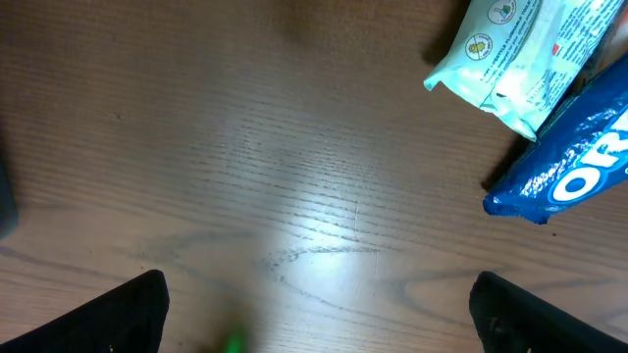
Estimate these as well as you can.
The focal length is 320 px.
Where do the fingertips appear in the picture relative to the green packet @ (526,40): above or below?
In the picture, the fingertips are below the green packet @ (526,40).
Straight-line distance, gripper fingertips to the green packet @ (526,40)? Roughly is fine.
From the end effector fingertips to the green packet @ (526,40) it is 6 in.
